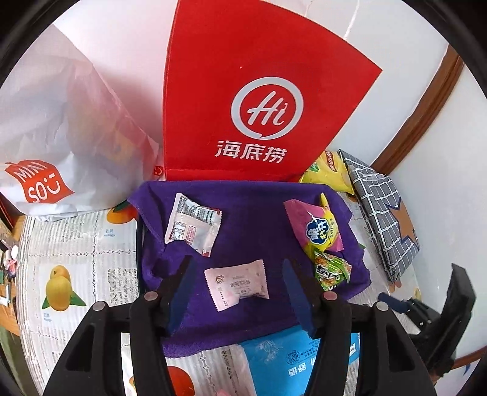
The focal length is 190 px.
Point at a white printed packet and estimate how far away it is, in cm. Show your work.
Pixel: (193, 224)
Endpoints: (169, 216), (217, 233)
Size in the image = sqrt((217 - 169)^2 + (233 - 216)^2) = 51 px
Actual size: about 6.6 cm
Depth = focal length * actual size / size in the image = 190 * 6.6 / 51 = 24.6 cm
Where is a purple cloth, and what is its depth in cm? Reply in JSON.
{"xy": [253, 213], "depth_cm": 28.9}
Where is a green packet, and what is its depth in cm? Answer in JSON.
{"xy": [330, 270], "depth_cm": 22.3}
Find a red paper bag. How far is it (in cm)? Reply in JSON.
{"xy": [259, 107], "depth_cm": 17.7}
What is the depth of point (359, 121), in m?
0.368
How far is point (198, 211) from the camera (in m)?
0.235
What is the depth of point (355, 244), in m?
0.276
